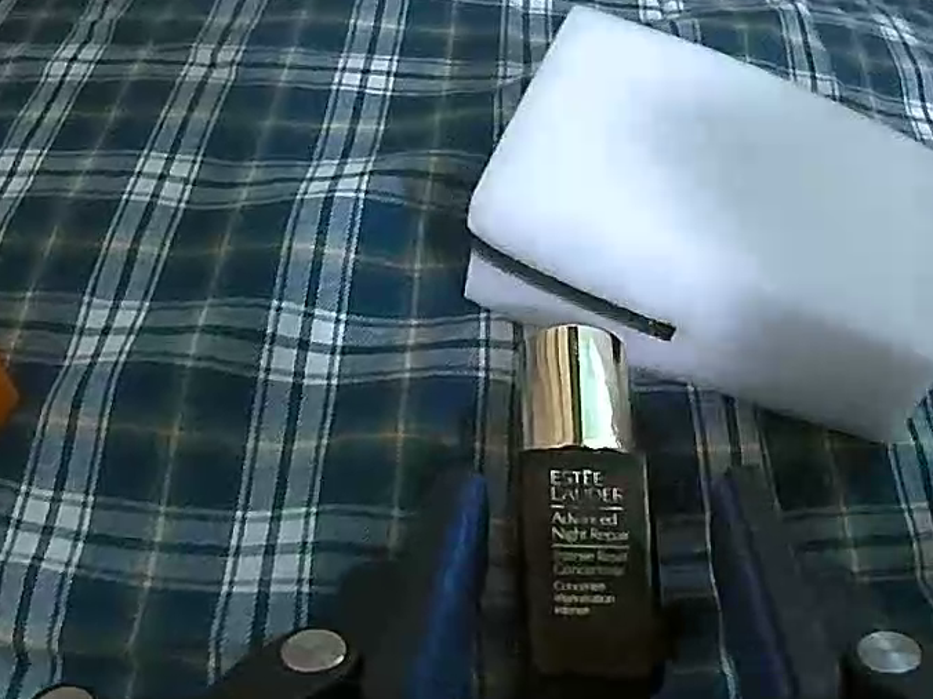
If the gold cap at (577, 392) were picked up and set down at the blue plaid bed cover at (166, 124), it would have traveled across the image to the left.
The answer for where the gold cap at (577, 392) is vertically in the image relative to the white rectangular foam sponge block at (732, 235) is down.
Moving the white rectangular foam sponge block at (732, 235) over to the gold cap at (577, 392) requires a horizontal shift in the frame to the left.
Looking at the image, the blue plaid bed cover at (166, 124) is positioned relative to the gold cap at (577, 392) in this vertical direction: up.
